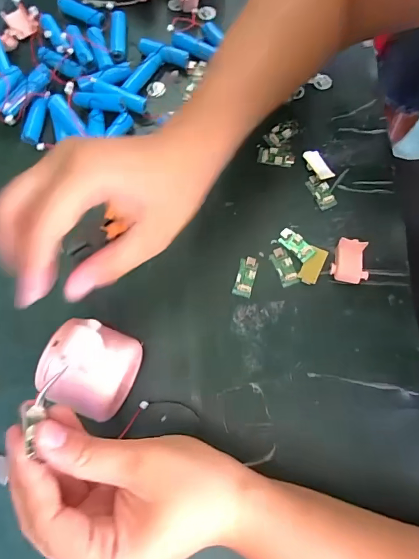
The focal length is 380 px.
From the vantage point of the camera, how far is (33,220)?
7.48 inches

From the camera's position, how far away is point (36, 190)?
189 millimetres

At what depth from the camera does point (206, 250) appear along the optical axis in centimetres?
32.0

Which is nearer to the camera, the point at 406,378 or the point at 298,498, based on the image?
the point at 298,498

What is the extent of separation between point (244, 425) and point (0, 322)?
202 mm

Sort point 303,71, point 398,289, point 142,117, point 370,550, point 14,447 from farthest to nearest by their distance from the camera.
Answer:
1. point 142,117
2. point 398,289
3. point 303,71
4. point 370,550
5. point 14,447

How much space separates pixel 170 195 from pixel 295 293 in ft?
0.472

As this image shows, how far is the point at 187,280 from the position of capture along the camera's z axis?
1.026 ft

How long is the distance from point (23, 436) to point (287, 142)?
11.89 inches

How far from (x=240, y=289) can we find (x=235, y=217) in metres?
0.066

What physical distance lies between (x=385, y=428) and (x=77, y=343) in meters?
0.225

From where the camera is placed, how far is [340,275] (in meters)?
0.304

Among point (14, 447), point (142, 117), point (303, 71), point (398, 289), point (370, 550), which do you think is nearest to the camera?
point (14, 447)

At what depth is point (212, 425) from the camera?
281 mm

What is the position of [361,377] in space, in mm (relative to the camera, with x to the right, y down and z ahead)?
(115, 74, 289)

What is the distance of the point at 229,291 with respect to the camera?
0.311 m

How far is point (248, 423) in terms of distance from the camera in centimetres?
28.2

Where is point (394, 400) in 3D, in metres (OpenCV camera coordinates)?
(0.137, 0.090, 0.285)

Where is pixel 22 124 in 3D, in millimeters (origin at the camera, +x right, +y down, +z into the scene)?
(-168, -139, 343)

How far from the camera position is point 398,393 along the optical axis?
0.937 feet

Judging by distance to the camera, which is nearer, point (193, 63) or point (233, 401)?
point (233, 401)
